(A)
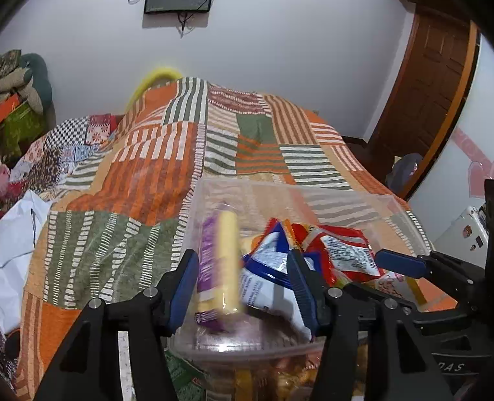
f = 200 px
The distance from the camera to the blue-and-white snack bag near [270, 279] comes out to 5.7 inches.
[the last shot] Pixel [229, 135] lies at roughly 17.0 inches from the camera.
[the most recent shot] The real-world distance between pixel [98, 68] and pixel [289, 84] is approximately 55.5 inches.
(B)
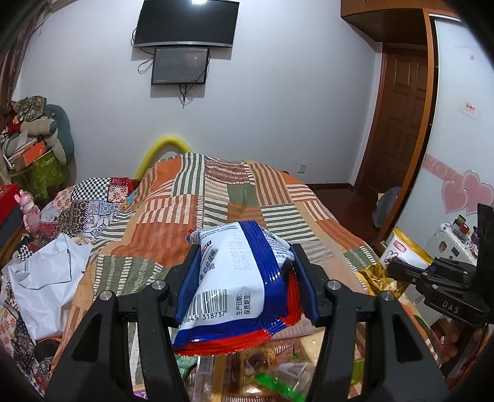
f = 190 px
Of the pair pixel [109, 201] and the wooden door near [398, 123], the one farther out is the wooden door near [398, 123].
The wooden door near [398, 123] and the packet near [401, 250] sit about 80.7 inches from each other.
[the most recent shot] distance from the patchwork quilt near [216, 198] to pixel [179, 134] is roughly 39.5 inches
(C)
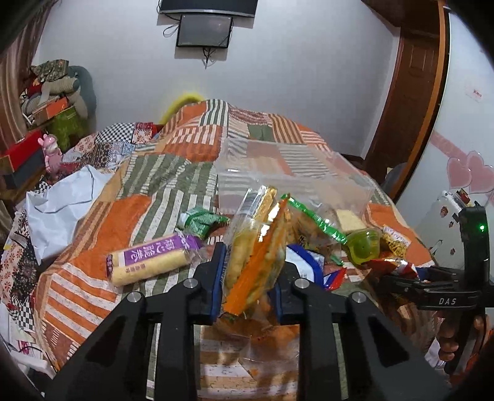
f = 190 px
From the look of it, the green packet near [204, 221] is 9.6 inches from the camera.
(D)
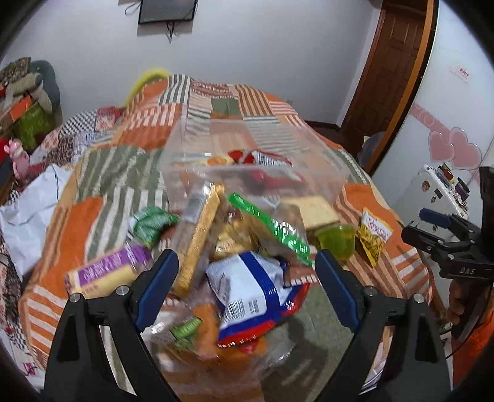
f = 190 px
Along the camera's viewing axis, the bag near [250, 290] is 4.9 inches out.
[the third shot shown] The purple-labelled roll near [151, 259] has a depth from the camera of 6.9 inches.
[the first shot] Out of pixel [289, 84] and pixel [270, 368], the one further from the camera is pixel [289, 84].
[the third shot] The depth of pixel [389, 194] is 57.3 inches.
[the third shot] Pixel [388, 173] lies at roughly 60.0 inches from the camera.
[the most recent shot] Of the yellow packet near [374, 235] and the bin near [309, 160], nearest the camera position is the yellow packet.
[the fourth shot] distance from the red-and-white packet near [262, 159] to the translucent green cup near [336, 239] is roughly 6.3 inches
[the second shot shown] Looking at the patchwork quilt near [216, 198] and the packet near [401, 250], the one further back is the patchwork quilt.
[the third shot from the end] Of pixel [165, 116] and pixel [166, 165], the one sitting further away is pixel [165, 116].
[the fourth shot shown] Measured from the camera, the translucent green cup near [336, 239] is 8.0 inches away.
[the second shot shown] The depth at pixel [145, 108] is 45.1 inches.
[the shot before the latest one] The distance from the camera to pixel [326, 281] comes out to 6.1 inches.
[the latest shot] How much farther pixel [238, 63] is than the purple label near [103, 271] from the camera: 44.5 inches.
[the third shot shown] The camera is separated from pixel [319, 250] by 8.1 inches.
